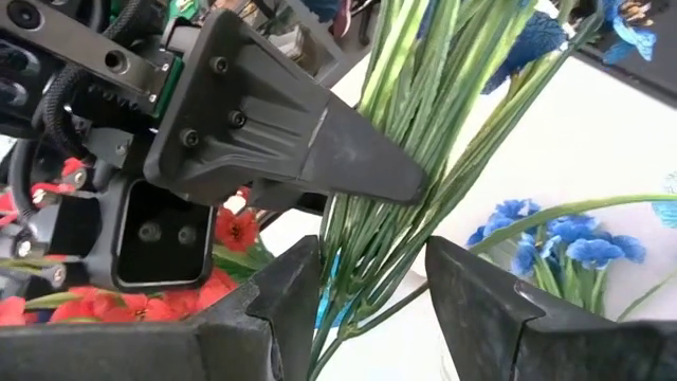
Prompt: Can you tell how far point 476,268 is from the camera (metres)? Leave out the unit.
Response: 0.080

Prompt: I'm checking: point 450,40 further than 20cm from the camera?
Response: no

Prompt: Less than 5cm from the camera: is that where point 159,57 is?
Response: no

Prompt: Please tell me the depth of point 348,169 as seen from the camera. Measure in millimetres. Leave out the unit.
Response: 101

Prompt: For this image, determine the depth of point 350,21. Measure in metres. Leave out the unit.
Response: 2.207

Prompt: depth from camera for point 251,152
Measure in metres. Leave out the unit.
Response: 0.107

